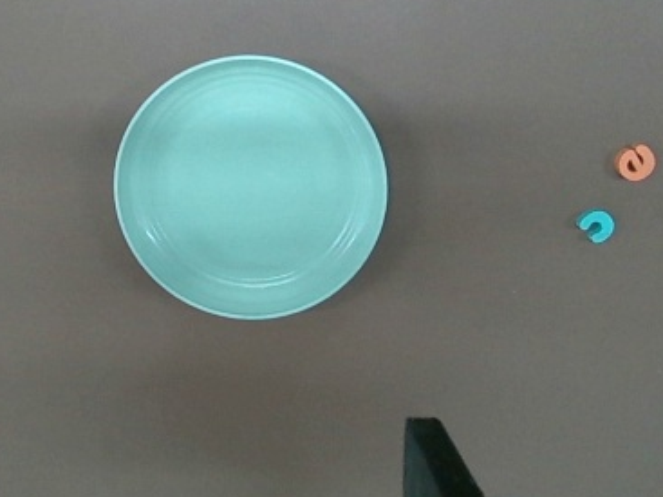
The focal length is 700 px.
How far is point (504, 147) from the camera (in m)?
0.511
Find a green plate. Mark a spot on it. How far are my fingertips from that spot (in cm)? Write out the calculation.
Where the fingertips would meet: pixel (200, 433), depth: about 16.4 cm
Green plate: pixel (248, 170), depth: about 52.3 cm
Ahead = object depth - fingertip depth = 52.3 - 16.4 = 35.9 cm
Right of the fingertips: about 1.4 cm
Down from the fingertips: about -6.1 cm
Distance = sqrt(ahead^2 + right^2 + down^2) = sqrt(35.9^2 + 1.4^2 + (-6.1)^2) = 36.4 cm
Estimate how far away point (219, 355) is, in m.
0.564
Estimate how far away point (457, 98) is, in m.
0.506
